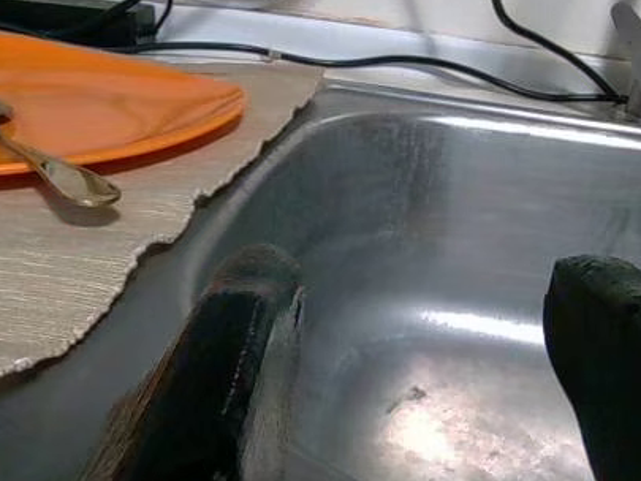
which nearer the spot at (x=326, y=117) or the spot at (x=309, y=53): The spot at (x=326, y=117)
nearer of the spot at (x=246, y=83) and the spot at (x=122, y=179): The spot at (x=122, y=179)
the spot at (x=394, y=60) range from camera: 52.6 cm
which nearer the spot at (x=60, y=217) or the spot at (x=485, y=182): The spot at (x=60, y=217)
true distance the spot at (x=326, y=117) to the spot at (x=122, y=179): 17.8 cm
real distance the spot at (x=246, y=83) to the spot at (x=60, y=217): 20.9 cm
